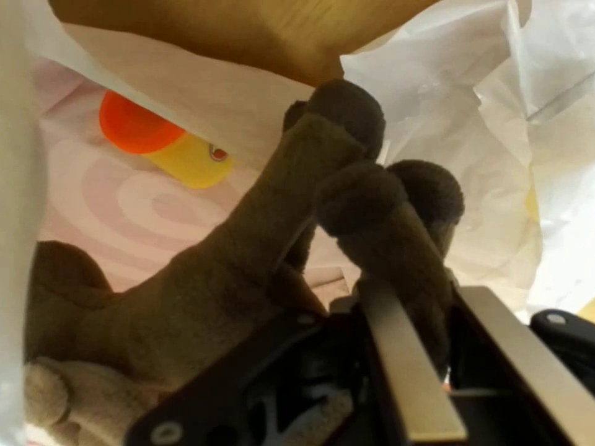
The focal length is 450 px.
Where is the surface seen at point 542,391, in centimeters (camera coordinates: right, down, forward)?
(4.6, 3.2, 8.4)

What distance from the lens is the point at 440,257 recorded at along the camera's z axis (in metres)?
0.13

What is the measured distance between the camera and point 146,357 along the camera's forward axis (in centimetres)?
14.0

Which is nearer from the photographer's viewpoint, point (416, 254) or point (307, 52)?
point (416, 254)

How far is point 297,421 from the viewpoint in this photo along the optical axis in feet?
0.37

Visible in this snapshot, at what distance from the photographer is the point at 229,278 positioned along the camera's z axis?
0.451 ft

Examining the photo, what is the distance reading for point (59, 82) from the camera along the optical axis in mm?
229

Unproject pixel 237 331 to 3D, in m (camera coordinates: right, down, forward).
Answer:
(-0.018, 0.033, 0.138)

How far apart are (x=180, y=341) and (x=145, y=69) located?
0.13 m

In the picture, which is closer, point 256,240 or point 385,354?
point 385,354

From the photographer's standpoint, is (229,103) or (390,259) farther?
(229,103)

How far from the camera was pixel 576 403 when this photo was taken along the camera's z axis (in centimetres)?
7.8

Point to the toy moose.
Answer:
(186, 303)

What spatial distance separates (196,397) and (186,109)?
160mm

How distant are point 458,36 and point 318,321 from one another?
0.16 meters

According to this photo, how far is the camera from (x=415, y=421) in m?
0.07

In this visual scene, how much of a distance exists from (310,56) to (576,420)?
192 mm

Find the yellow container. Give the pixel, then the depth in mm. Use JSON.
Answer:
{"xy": [189, 163], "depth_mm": 244}

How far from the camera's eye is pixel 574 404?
3.09 inches
